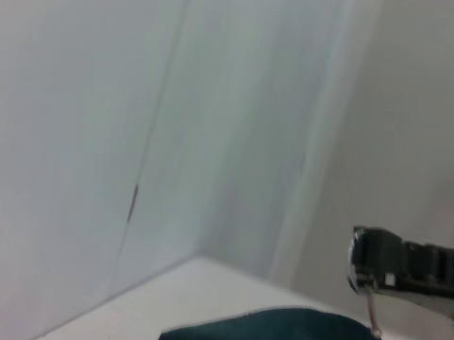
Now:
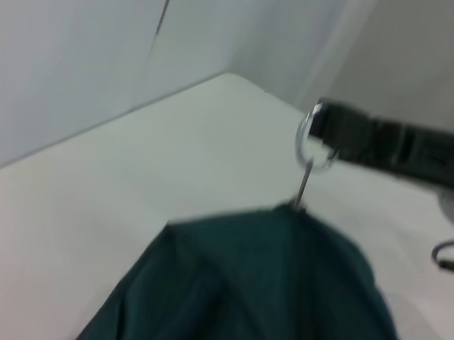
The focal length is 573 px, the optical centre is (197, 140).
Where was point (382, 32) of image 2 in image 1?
[332, 213]
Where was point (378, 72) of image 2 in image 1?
[337, 251]
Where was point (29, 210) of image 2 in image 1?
out of view
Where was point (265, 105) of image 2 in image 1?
[238, 285]
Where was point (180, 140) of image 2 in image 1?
[161, 325]
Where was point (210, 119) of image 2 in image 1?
[187, 303]
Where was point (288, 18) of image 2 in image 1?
[244, 203]
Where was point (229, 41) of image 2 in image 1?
[195, 226]
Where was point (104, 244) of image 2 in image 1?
out of view
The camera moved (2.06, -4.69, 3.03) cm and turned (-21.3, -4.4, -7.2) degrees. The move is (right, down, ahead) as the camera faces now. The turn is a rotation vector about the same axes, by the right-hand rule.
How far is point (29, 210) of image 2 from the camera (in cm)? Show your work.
Same point in image 1: out of view, so can't triangulate
Estimated depth: about 50.0 cm
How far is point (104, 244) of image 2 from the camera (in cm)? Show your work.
Same point in image 1: out of view, so can't triangulate
Estimated depth: about 50.0 cm
